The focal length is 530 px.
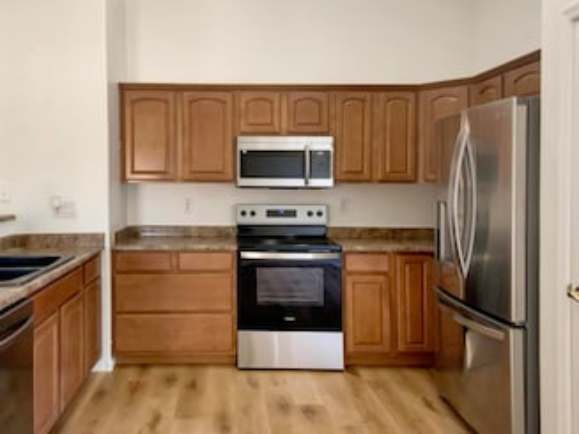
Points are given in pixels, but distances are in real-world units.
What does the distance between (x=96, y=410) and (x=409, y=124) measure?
122 inches

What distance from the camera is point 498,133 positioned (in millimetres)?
2701

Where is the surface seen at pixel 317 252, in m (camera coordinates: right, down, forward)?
(0.18, 0.26, 3.91)

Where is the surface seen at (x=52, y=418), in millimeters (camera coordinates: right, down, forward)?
(-1205, 1024, 2546)

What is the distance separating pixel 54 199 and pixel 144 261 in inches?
30.2

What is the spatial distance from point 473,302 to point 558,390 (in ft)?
2.12

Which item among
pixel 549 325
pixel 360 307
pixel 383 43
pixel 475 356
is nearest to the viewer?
pixel 549 325

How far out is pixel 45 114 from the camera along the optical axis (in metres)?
3.56

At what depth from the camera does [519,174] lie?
2.59 metres

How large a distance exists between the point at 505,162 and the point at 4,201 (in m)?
3.11

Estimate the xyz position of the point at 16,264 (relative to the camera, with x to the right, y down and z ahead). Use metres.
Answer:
(-1.61, 0.28, 2.98)

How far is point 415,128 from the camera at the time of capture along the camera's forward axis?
4.39m

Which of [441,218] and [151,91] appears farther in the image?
[151,91]

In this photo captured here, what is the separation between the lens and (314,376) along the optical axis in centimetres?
381

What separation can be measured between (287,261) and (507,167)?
169 cm

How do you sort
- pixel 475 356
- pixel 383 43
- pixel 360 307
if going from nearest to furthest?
1. pixel 475 356
2. pixel 360 307
3. pixel 383 43

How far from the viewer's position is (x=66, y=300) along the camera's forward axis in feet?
9.29

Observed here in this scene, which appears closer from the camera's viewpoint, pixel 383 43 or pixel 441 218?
pixel 441 218

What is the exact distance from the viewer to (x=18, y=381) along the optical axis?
6.42ft

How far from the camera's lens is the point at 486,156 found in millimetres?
2795

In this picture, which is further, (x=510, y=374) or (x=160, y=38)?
(x=160, y=38)

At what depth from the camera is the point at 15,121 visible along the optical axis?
3.53 meters

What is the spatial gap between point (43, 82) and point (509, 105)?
288 centimetres
